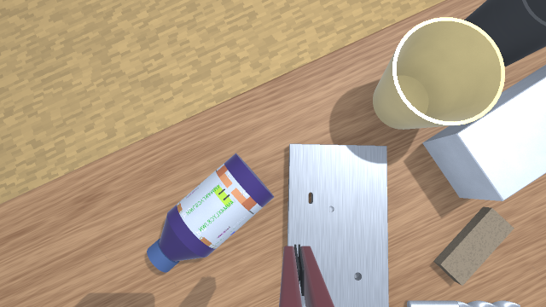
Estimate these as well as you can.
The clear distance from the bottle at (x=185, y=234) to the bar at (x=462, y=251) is 181 mm.
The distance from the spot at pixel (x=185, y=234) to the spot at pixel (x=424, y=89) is 289 mm.
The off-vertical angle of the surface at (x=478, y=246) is 90°.
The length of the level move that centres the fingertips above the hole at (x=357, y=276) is 93 mm.
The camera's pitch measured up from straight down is 6°.
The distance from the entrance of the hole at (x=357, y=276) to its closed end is 8 mm.
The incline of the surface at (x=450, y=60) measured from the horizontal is 82°.
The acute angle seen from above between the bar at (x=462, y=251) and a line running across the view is 45°.
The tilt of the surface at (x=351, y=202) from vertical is 90°.
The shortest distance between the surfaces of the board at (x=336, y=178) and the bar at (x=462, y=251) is 52 mm.
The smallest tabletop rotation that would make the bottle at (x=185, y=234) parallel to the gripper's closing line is 41°.
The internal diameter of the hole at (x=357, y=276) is 8 mm.
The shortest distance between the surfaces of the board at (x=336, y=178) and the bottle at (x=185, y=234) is 17 mm.
